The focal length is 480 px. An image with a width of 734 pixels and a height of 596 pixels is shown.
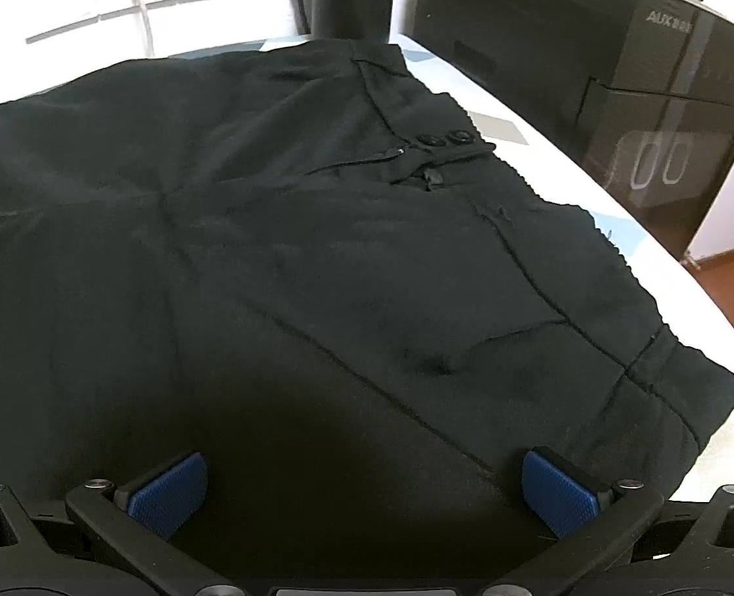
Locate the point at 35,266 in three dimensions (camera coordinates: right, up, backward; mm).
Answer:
(-146, 17, -177)

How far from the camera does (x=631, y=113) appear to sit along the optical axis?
0.32m

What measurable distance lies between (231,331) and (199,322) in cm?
1.3

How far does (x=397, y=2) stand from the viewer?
0.50m

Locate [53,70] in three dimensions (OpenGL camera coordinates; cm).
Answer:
(-32.7, 24.7, -39.0)

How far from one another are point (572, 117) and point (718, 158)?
0.825 ft

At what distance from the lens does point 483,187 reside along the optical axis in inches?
10.26

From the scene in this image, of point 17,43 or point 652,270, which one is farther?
point 17,43

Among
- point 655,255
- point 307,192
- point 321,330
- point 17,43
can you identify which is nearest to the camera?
point 321,330

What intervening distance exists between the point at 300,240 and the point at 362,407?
0.253 ft

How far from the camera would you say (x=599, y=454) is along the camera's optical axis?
14.6cm

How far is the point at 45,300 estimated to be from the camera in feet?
0.55

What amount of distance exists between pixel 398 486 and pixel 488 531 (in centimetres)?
3.1

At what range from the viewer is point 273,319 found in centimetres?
17.0

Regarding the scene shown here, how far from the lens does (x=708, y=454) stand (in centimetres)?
16.2

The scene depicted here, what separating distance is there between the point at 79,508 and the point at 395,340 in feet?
0.39

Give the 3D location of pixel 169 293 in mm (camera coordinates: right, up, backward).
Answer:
(-75, 3, -175)

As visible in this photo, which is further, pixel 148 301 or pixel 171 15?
pixel 171 15

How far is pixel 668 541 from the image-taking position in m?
0.07

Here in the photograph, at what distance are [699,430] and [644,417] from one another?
29mm

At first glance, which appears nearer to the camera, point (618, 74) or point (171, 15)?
point (618, 74)

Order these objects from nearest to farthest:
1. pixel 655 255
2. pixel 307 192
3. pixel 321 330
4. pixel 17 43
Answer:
pixel 321 330, pixel 307 192, pixel 655 255, pixel 17 43

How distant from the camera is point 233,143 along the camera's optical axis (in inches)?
10.15
